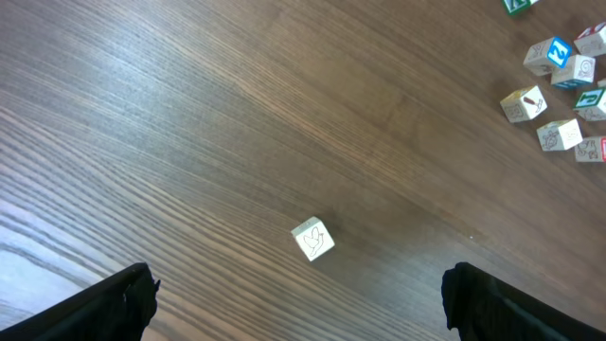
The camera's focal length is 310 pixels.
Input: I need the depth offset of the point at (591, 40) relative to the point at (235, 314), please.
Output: 70 mm behind.
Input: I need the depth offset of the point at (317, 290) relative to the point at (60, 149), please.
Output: 57 mm behind.
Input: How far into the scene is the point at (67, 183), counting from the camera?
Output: About 280 mm from the camera.
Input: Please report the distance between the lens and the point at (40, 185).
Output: The point at (40, 185) sits about 276 mm away.
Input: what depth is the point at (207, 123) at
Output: 306 mm, roughly.
